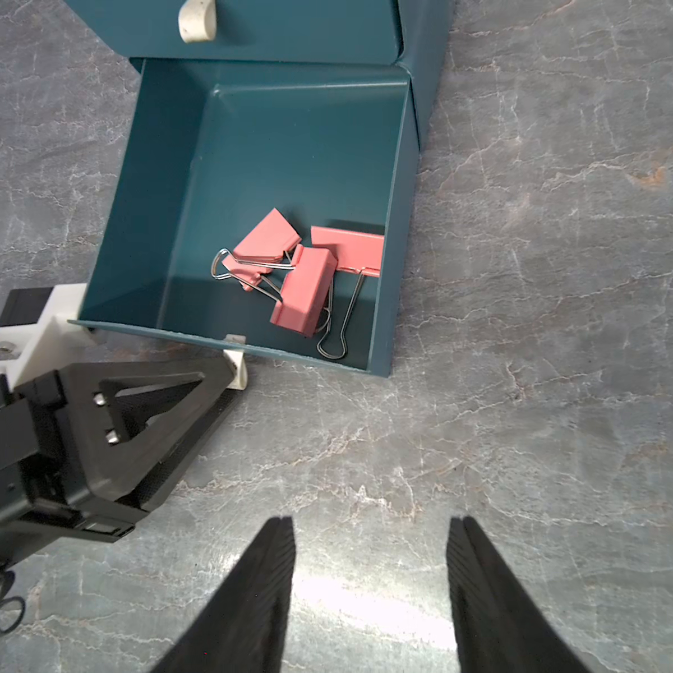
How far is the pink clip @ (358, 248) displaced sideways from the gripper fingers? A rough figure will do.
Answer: left by 7 millimeters
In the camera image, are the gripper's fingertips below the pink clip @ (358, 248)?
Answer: yes
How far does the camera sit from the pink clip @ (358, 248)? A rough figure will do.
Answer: 247 millimeters
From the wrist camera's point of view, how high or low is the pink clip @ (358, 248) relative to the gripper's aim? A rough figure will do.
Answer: up by 21 millimeters
